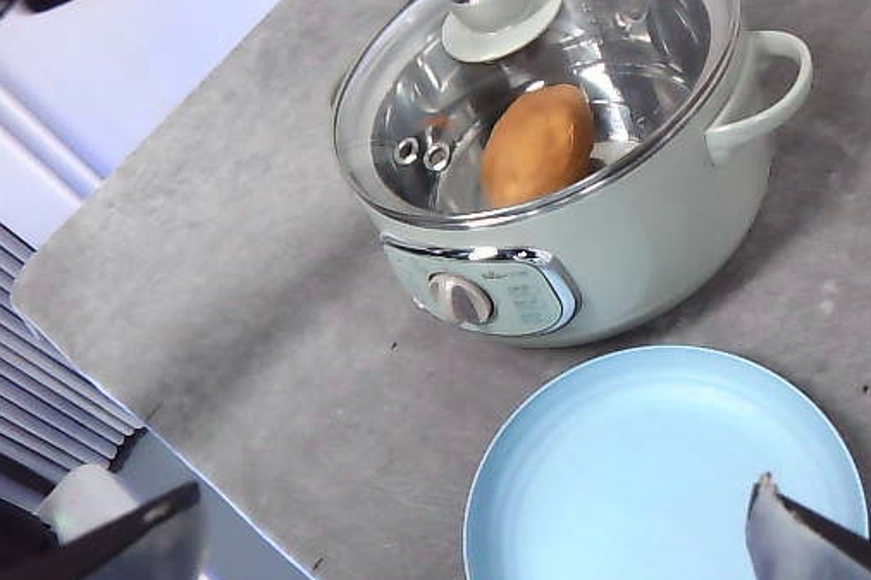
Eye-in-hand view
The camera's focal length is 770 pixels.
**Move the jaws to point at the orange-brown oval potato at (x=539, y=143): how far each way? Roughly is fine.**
Right 4 cm and up 2 cm.

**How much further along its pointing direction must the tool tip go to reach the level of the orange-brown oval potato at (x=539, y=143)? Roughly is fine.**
Approximately 35 cm.

